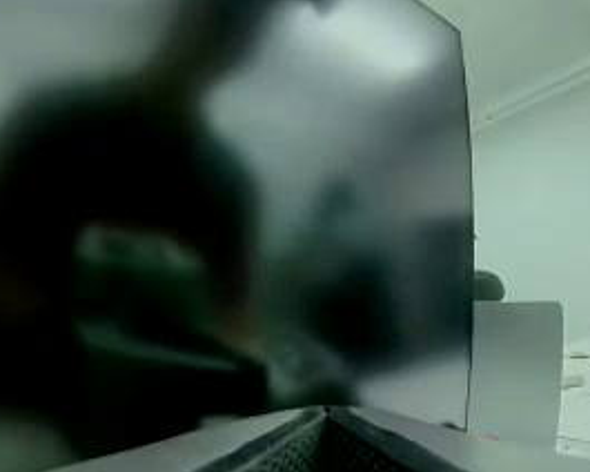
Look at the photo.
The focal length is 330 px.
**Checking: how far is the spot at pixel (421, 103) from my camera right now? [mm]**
191 millimeters

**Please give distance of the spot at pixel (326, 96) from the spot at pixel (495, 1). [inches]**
127.9 inches

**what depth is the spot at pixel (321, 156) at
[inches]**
6.2 inches

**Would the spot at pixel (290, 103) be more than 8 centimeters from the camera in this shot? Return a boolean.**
True

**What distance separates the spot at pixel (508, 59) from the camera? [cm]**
279.7 centimeters

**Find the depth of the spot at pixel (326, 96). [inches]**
6.3 inches

